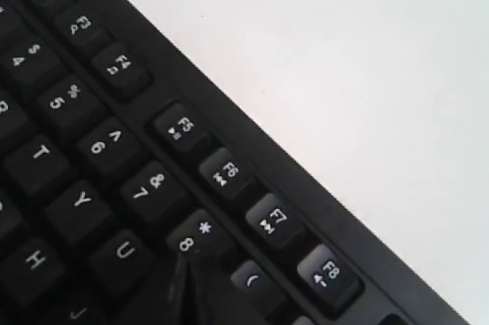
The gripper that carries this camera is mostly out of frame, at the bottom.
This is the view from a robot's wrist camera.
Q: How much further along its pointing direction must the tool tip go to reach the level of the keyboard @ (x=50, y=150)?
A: 3.4 centimetres.
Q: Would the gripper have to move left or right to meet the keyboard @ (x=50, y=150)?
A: Left.
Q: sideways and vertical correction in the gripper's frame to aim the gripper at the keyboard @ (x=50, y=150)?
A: Left: 3.8 centimetres, up: 3.2 centimetres.
